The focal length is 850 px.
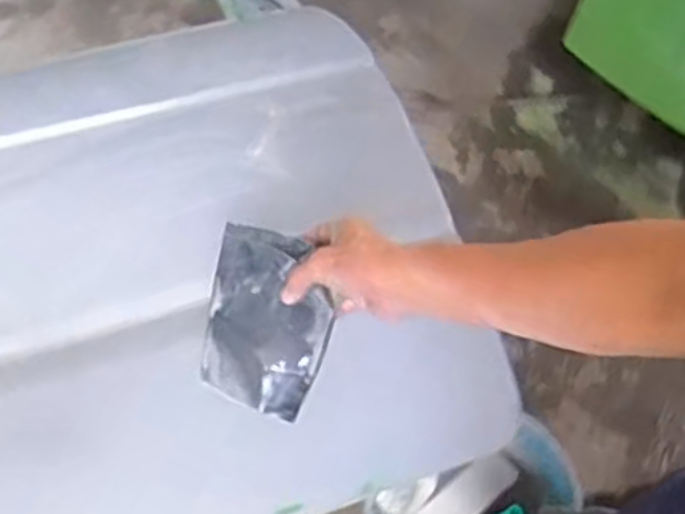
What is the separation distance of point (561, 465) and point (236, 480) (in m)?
0.517

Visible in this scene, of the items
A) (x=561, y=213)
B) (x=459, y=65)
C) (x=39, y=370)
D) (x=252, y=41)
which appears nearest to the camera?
(x=39, y=370)

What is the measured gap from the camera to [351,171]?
41.22 inches

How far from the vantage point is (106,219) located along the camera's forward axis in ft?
3.313

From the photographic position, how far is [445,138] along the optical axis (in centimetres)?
182.9

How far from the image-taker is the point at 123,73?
1.109 m

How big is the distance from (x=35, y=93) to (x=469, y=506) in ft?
2.699

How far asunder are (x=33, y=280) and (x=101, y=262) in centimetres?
7.4

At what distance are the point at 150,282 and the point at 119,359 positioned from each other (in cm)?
9.7

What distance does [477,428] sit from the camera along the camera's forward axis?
93.0 cm

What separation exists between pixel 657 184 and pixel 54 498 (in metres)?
1.415

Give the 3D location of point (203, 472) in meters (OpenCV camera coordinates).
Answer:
(-0.146, 0.228, 0.911)

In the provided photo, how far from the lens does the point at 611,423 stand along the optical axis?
1517mm

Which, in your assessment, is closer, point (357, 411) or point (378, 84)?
point (357, 411)

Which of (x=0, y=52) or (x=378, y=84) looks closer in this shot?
(x=378, y=84)

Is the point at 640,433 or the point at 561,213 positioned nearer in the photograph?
the point at 640,433

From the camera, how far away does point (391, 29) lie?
78.29 inches

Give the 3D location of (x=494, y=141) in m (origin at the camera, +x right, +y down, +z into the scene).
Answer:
(0.333, -0.253, 1.836)

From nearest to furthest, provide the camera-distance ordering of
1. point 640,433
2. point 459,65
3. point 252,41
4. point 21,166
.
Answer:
point 21,166 → point 252,41 → point 640,433 → point 459,65

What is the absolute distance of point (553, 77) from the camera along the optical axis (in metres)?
1.933

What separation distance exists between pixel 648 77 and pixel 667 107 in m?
0.071

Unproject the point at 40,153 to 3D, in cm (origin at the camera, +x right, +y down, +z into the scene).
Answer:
(-35.8, -12.4, 103.4)

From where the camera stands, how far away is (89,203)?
101.2cm
